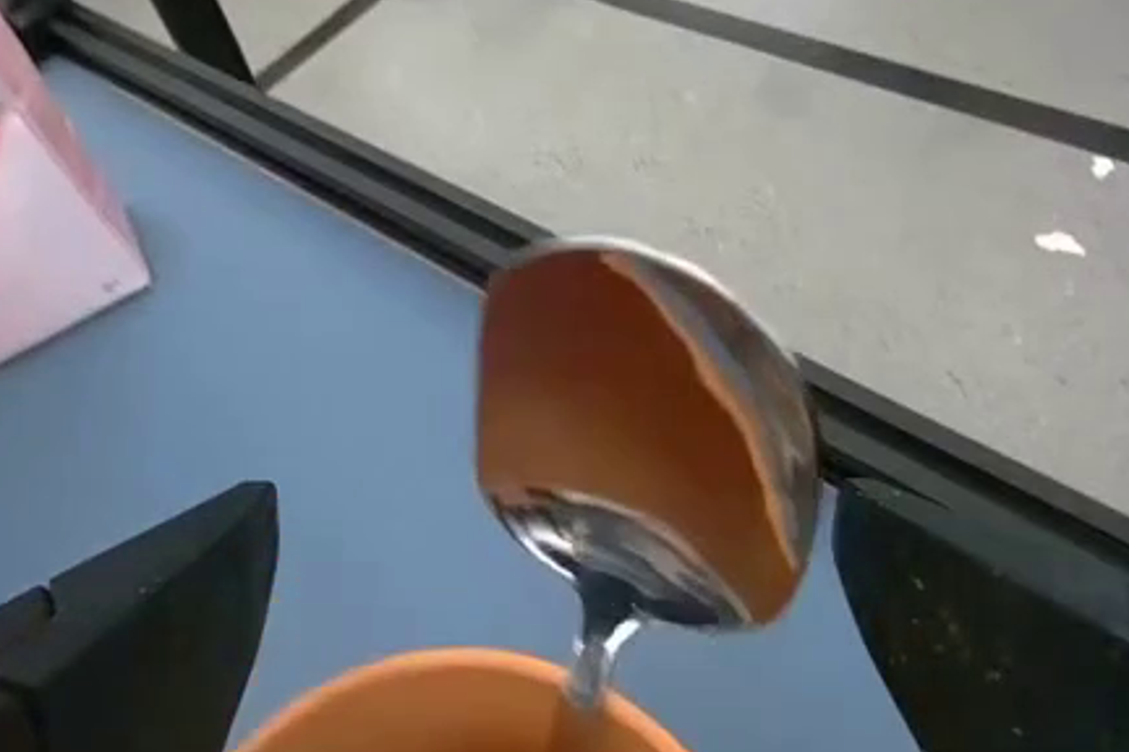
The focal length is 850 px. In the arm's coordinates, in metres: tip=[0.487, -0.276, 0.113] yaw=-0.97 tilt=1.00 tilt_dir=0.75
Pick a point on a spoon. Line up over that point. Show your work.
Spoon: at (638, 468)
Spot straight below the gripper: (552, 511)
Gap right in the picture ≈ 0.011 m
Gap up in the picture ≈ -0.007 m, ignoring height (the point only appears above the landing spot because of the viewpoint)
Picture right, in the arm's axes = (cos(yaw), sin(yaw)) = (cos(-0.97), sin(-0.97)) = (0.565, -0.825)
Picture up, in the arm's axes = (-sin(yaw), cos(yaw)) = (0.825, 0.565)
Move = gap right × picture right + gap up × picture up = 0.011 × (0.565, -0.825) + (-0.007) × (0.825, 0.565) = (0.000, -0.013) m
New position = tip + move = (0.487, -0.276) + (0.000, -0.013) = (0.487, -0.289) m
Length of the move = √(0.000² + (-0.013)²) = 0.013 m
Lined up already (within 0.02 m)? 0.013 < 0.02, so yes
